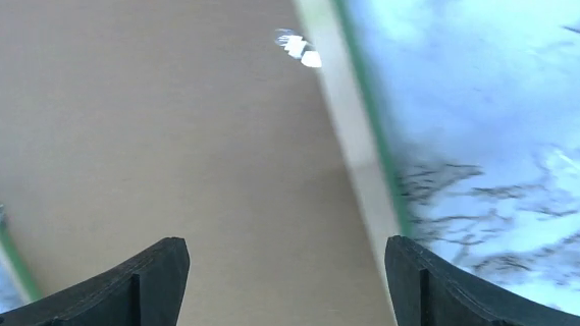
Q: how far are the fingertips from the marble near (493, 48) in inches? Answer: It measures 4.6 inches.
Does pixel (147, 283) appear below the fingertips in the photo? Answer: Yes.
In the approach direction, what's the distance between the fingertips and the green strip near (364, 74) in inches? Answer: 3.2 inches forward.
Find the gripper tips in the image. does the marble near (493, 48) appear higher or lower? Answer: In the image, the marble near (493, 48) appears higher than the gripper tips.
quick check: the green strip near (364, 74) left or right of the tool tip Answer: Right for the green strip near (364, 74).
